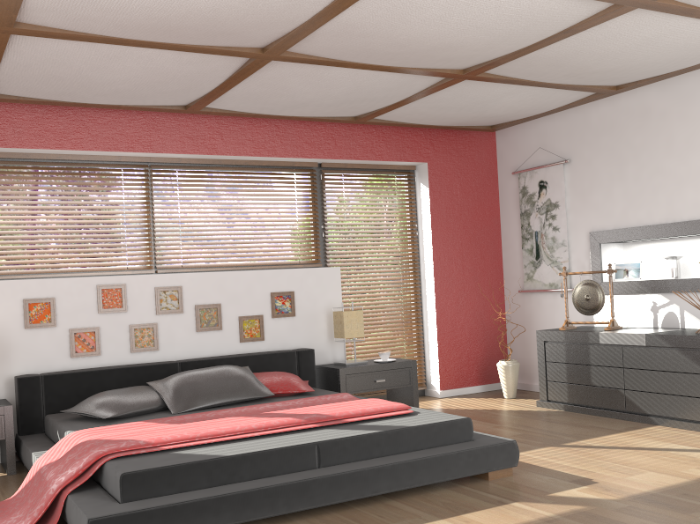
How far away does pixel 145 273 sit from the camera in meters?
5.87

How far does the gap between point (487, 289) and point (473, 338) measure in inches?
19.1

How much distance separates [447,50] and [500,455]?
2231 millimetres

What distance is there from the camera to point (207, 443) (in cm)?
377

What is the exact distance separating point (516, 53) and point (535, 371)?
3300mm

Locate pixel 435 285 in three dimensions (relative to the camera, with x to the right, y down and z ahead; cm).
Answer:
(77, 21, 698)

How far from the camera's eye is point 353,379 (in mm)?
5902

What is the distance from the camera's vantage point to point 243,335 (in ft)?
19.5

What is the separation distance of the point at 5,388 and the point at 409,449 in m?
2.84

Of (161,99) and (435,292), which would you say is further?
(435,292)

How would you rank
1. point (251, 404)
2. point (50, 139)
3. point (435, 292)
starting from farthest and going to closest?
point (435, 292)
point (50, 139)
point (251, 404)

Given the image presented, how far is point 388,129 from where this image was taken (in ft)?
22.4

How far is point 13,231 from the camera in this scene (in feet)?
17.9

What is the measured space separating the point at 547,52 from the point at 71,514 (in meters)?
3.59

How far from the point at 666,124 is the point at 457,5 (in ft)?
8.87

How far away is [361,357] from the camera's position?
6765mm

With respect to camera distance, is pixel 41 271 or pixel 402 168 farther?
pixel 402 168

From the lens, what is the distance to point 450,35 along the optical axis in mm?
4134

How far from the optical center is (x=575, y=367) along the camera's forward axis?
585 cm

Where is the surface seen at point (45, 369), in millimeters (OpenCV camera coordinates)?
(-2059, 727, 5235)

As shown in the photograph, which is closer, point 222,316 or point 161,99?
point 161,99

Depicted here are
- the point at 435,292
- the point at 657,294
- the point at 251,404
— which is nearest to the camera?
the point at 251,404

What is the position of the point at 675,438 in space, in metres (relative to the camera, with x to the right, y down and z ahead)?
(1.99, 1.08, 4.78)
